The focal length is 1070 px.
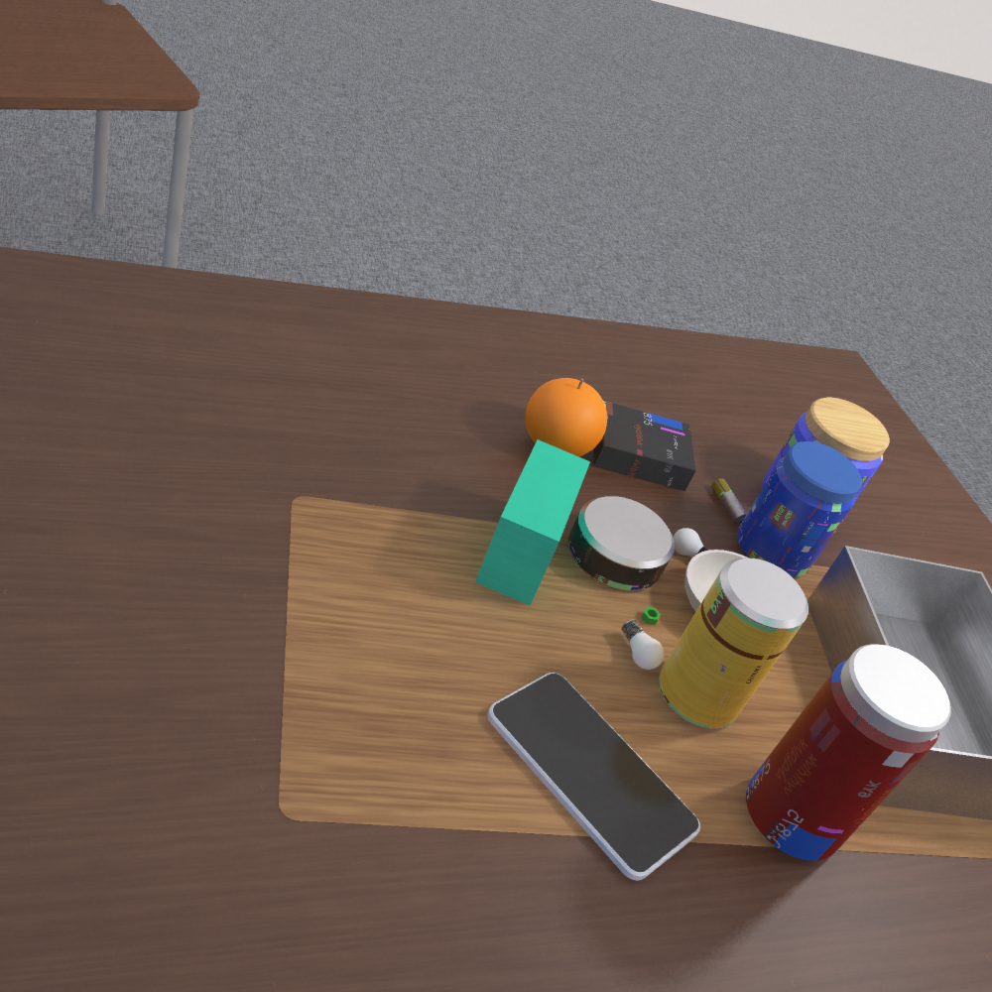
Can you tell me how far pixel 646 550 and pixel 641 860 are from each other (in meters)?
0.270

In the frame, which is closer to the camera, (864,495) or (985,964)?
(985,964)

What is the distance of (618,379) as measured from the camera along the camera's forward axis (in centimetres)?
113.3

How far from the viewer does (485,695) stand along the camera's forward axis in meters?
0.763

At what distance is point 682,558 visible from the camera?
3.086ft

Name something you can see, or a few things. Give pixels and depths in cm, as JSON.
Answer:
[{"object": "jar", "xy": [847, 751], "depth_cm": 66.3}, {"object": "can", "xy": [621, 543], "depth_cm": 87.6}]

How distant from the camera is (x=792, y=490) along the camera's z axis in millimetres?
908

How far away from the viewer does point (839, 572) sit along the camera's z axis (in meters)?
0.901

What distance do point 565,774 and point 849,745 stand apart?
184 mm

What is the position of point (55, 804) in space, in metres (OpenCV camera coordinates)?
(-0.252, 0.176, 0.614)

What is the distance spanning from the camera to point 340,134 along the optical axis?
10.007 feet

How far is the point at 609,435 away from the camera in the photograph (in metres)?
1.001

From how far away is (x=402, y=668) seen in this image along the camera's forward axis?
76.0 centimetres

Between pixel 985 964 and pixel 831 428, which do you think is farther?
pixel 831 428

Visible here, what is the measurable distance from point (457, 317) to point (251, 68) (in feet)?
8.026

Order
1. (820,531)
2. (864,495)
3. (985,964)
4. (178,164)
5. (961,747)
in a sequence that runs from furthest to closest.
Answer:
(178,164)
(864,495)
(820,531)
(961,747)
(985,964)

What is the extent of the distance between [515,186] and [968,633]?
2444 mm

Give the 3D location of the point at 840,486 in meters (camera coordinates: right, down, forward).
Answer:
(0.289, -0.008, 0.899)
